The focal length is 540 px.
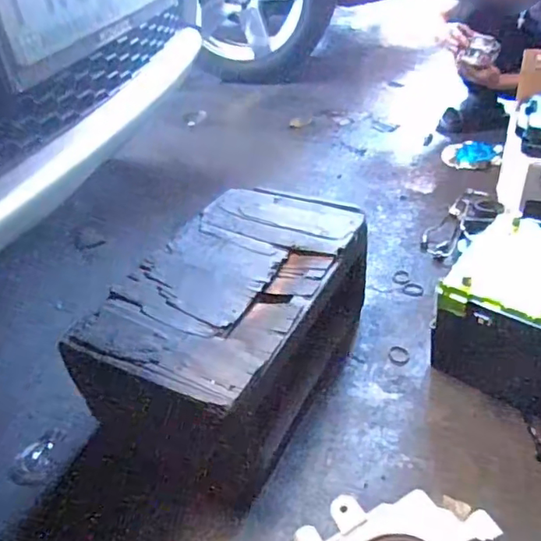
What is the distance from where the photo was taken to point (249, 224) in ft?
3.326

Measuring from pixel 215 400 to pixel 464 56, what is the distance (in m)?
1.309

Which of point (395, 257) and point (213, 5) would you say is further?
point (213, 5)

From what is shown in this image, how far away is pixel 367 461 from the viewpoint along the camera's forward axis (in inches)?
34.72

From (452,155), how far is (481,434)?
1030 mm

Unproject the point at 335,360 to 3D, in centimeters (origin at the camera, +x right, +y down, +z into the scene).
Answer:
(12.6, 17.4, 104.6)

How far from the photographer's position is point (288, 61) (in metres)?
2.264

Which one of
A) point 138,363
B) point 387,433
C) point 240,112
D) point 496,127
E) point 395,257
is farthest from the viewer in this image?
point 240,112

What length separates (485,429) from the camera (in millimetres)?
918

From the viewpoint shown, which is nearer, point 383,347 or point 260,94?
point 383,347

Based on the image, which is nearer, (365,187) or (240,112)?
(365,187)

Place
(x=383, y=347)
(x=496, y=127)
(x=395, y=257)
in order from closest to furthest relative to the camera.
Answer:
(x=383, y=347)
(x=395, y=257)
(x=496, y=127)

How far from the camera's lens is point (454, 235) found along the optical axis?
1.283m

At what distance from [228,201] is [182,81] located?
3.868ft

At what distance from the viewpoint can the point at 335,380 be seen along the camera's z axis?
1.013 m

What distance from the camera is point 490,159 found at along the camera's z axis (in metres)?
1.641

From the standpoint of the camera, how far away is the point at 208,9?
220.9 cm

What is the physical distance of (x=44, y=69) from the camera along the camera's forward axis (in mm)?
544

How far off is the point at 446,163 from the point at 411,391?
0.905 meters

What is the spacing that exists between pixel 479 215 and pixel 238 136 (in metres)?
1.114

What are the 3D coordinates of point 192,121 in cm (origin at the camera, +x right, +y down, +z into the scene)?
(-29.5, -56.5, 205.2)

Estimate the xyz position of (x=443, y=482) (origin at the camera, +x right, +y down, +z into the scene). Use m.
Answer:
(0.271, 0.333, 0.853)

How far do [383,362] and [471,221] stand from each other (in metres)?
0.443
